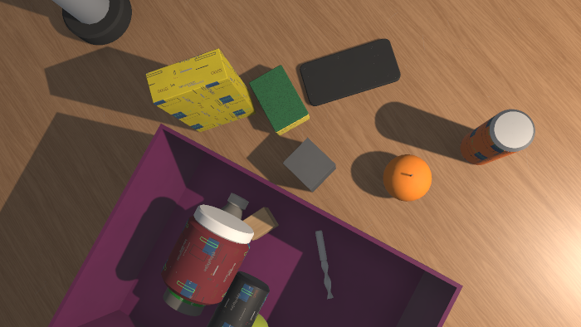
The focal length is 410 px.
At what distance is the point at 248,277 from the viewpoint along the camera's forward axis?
53.9 cm

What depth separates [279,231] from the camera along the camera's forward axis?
642mm

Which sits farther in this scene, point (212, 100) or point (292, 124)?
point (292, 124)

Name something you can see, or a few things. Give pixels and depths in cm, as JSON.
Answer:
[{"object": "box", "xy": [201, 91], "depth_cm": 52.2}, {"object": "sponge", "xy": [279, 100], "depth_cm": 63.6}, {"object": "block", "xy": [310, 164], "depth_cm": 59.5}]

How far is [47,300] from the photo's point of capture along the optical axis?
676 mm

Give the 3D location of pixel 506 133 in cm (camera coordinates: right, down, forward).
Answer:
(26.2, -3.7, 49.3)

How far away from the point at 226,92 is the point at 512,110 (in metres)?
0.360

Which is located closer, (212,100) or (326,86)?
(212,100)

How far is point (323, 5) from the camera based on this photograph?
2.248ft

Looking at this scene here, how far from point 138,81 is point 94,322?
1.268 ft

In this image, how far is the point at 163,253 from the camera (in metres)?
0.659

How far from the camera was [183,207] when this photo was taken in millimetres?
665

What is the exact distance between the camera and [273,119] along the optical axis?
2.078ft

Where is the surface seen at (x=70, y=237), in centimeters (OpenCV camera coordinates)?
(-36.5, 12.4, 68.5)

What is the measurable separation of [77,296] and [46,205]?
252 millimetres

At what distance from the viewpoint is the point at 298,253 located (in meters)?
0.633

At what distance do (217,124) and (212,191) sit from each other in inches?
4.26
